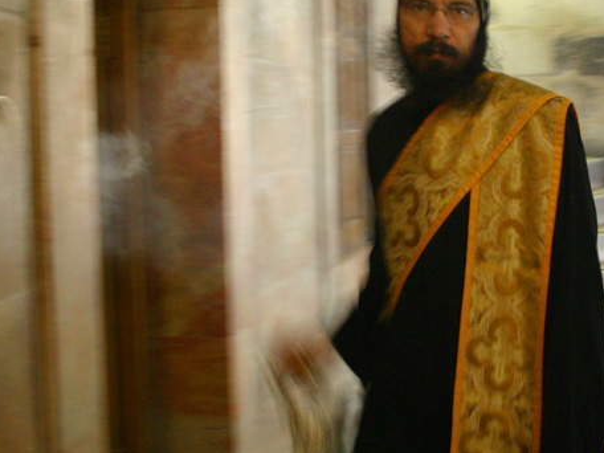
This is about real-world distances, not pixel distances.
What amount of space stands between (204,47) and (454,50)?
1.07m

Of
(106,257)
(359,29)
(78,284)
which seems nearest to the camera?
(78,284)

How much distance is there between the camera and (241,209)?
3241 mm

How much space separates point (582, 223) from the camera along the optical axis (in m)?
2.05

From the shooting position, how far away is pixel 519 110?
7.10 ft

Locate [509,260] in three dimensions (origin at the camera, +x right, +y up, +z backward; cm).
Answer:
(42, -7, -209)

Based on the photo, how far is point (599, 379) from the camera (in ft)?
6.58

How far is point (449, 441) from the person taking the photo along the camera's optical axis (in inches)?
84.7

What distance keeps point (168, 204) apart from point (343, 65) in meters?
2.79

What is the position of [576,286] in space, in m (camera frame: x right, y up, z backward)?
(0.53, -0.12, -2.01)

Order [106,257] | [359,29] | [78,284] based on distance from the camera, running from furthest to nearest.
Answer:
[359,29], [106,257], [78,284]

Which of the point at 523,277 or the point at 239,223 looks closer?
the point at 523,277

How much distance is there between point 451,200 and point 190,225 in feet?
3.77

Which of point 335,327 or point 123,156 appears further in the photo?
point 123,156

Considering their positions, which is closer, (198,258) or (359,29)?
(198,258)

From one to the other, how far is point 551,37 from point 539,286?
8.64 m

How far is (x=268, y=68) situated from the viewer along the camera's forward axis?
11.7 ft

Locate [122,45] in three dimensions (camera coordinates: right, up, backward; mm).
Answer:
(-529, 534, -3093)

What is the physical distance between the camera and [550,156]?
6.85 ft

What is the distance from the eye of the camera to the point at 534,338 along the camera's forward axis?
6.82 feet

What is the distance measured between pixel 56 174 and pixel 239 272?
1.29 m

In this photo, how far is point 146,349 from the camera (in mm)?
3218

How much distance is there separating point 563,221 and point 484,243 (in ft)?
0.55
